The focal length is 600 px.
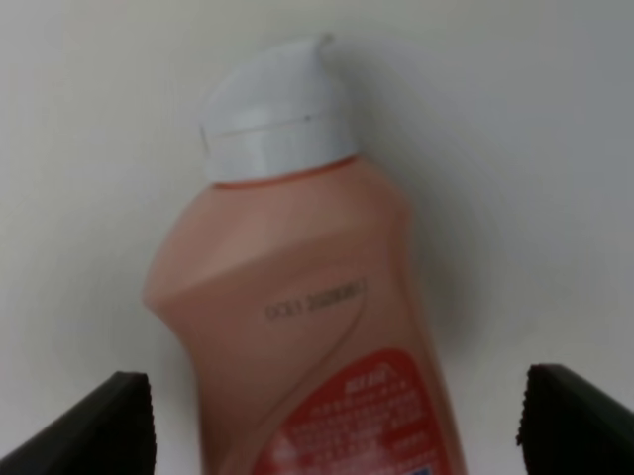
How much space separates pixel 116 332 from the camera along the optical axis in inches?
5.39

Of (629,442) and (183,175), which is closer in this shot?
(629,442)

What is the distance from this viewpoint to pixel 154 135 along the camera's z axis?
0.128 metres

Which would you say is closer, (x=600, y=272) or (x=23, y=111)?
(x=23, y=111)

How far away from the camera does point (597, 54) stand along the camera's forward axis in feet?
0.449

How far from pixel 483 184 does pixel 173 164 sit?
70mm

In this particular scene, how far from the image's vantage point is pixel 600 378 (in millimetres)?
155

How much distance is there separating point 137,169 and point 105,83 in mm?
18

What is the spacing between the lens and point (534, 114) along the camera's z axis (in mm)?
138

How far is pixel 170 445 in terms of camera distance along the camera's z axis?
0.145 meters

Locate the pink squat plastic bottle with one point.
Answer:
(298, 328)

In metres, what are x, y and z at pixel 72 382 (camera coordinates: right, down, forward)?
(-0.055, 0.034, 0.139)

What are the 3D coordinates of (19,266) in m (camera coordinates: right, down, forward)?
(-0.064, 0.007, 0.131)

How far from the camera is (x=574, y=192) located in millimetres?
143

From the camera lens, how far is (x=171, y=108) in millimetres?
128

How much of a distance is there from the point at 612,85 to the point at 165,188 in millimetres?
103
